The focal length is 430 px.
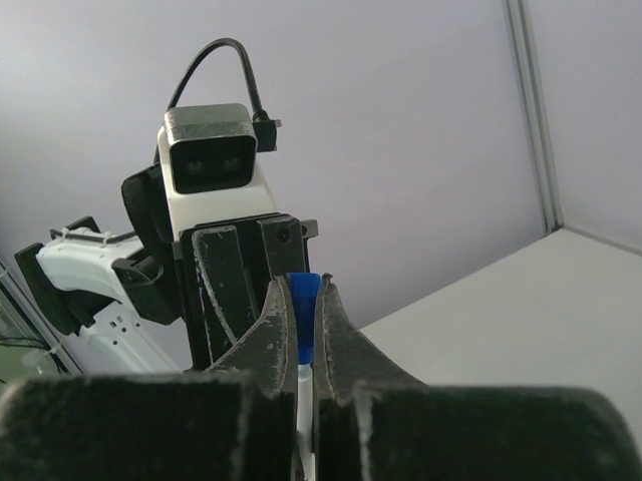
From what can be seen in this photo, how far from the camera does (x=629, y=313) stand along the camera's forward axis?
2.150 feet

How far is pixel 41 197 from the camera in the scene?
0.699 meters

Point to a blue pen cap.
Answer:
[305, 323]

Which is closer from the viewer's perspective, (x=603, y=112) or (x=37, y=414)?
(x=37, y=414)

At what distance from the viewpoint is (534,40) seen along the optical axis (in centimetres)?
81.0

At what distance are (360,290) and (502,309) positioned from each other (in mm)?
277

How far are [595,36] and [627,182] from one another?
0.253m

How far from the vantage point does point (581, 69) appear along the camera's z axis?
0.743 m

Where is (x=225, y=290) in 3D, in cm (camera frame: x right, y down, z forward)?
(-4.6, 2.4, 20.5)

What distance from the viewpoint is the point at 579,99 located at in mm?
772

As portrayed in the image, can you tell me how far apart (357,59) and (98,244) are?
550 millimetres

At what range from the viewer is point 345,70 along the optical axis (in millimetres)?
767

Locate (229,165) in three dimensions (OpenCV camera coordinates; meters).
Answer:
(-0.047, -0.038, 0.220)

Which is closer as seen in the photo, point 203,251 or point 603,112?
point 203,251

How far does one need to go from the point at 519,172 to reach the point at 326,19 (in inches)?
20.06

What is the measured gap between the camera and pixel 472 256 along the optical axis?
0.956 metres

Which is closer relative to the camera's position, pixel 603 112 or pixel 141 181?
pixel 141 181

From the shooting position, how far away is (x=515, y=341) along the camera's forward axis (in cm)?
68.6
